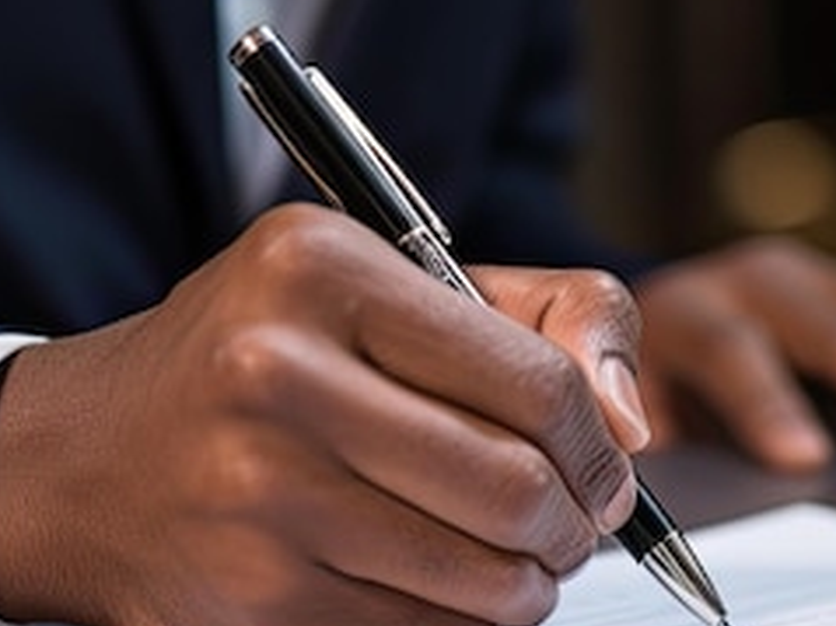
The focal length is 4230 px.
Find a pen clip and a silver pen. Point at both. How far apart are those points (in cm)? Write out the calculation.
Pen clip: pixel (376, 155), depth ≈ 75.8 cm
Silver pen: pixel (424, 243), depth ≈ 74.3 cm
Gap across the image ≈ 1.8 cm
Depth gap = 75.8 − 74.3 = 1.5 cm
Distance = √(gap across the image² + depth gap²) = √(1.8² + 1.5²) = 2.3 cm
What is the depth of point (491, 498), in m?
0.691
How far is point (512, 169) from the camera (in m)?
1.150
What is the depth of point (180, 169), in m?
0.938
